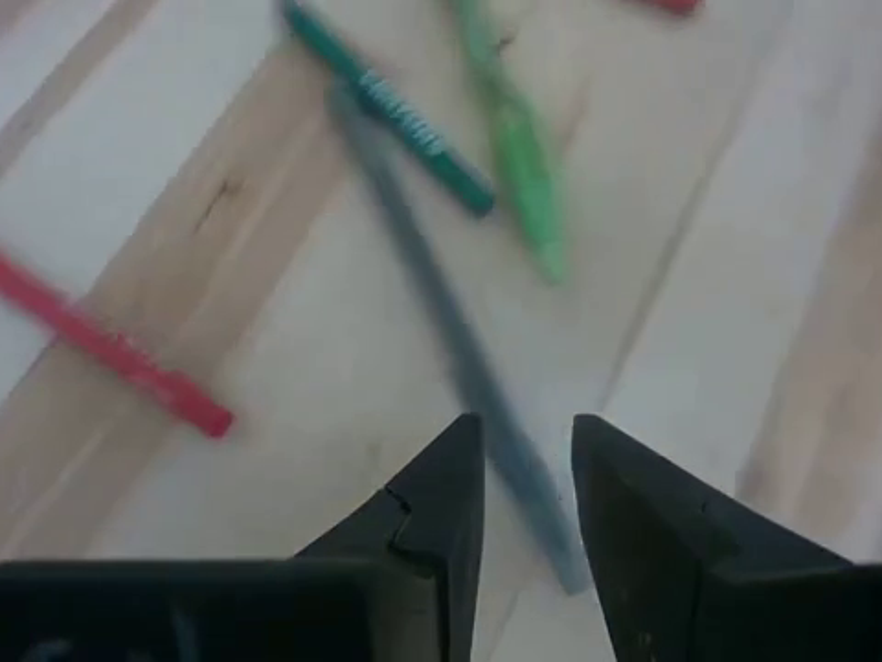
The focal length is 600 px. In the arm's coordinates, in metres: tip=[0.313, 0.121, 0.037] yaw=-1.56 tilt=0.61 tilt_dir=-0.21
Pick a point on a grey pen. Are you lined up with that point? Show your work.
Grey pen: at (520, 467)
Where the gripper would land if lowered straight down: (482, 452)
Gap right in the picture ~ 0.011 m
Gap up in the picture ~ -0.004 m
Picture right, in the arm's axes = (cos(yaw), sin(yaw)) = (cos(-1.56), sin(-1.56)) = (0.011, -1.000)
Picture up, in the arm's axes = (-sin(yaw), cos(yaw)) = (1.000, 0.011)
Move = gap right * picture right + gap up * picture up = 0.011 * (0.011, -1.000) + (-0.004) * (1.000, 0.011) = (-0.004, -0.011) m
Goal = tip + move = (0.313, 0.121) + (-0.004, -0.011) = (0.309, 0.110) m
Distance to move = sqrt((-0.004)**2 + (-0.011)**2) = 0.012 m
Lined up (within 0.02 m)? 0.012 < 0.02, so yes
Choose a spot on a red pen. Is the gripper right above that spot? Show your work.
Red pen: at (15, 284)
Where the gripper would land if lowered straight down: (482, 452)
Gap right in the picture ~ -0.119 m
Gap up in the picture ~ 0.038 m
Picture right, in the arm's axes = (cos(yaw), sin(yaw)) = (cos(-1.56), sin(-1.56)) = (0.011, -1.000)
Picture up, in the arm's axes = (-sin(yaw), cos(yaw)) = (1.000, 0.011)
Move = gap right * picture right + gap up * picture up = -0.119 * (0.011, -1.000) + 0.038 * (1.000, 0.011) = (0.037, 0.119) m
Goal = tip + move = (0.313, 0.121) + (0.037, 0.119) = (0.350, 0.240) m
Distance to move = sqrt(0.037**2 + 0.119**2) = 0.125 m
Lined up (within 0.02 m)? 0.125 >= 0.02, so no
